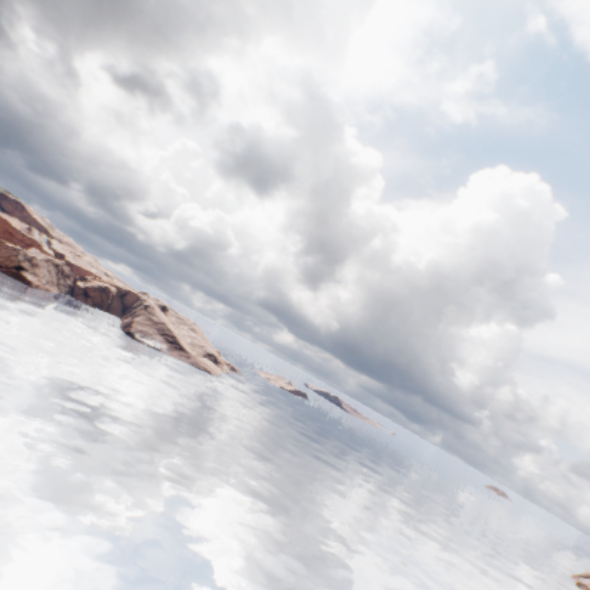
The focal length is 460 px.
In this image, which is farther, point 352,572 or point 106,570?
point 352,572

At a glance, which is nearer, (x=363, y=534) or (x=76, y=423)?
(x=76, y=423)

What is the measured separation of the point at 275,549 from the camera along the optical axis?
45313mm

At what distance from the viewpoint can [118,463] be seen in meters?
46.6

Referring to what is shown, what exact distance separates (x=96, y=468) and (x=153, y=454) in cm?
1118

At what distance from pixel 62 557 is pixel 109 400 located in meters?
38.3

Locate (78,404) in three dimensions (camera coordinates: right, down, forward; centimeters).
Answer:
(-2748, 1431, 5720)

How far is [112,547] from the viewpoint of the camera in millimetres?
32193

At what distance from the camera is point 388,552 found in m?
62.6

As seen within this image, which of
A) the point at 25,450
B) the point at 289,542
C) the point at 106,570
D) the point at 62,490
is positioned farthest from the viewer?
the point at 289,542

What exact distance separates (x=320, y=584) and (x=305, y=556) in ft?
16.3

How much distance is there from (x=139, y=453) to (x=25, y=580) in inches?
1057

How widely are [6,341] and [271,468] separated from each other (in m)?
44.5

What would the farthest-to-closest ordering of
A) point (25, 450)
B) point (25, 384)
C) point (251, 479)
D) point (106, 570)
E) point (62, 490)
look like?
1. point (251, 479)
2. point (25, 384)
3. point (25, 450)
4. point (62, 490)
5. point (106, 570)

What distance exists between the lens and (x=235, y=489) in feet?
184

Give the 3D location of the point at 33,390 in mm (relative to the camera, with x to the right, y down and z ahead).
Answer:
(-31375, 11855, 54497)

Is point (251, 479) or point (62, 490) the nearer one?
point (62, 490)

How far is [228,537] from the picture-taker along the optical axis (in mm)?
42556

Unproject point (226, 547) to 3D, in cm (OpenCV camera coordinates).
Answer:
(-638, 2404, 4052)

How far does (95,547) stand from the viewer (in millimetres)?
31242

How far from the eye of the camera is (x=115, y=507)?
3789cm

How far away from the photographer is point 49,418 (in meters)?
48.8

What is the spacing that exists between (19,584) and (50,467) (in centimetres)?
1545
